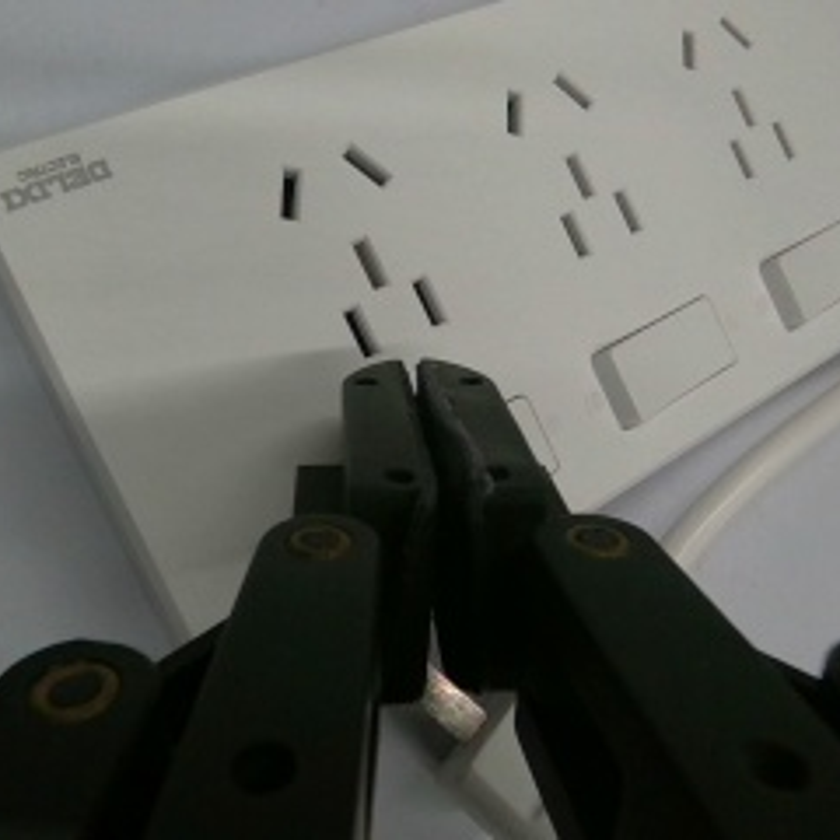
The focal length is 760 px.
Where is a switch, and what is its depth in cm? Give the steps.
Pixel: (666, 358)
Edges: (645, 326), (681, 394)
Span in the image = √((681 - 645)² + (394 - 326)²) = 77 px
Physical span ≈ 1.4 cm
Depth = focal length · physical span / span in the image = 760 · 1.4 / 77 = 13.8 cm
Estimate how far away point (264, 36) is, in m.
0.143
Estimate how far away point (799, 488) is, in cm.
17.1
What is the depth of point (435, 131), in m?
0.125
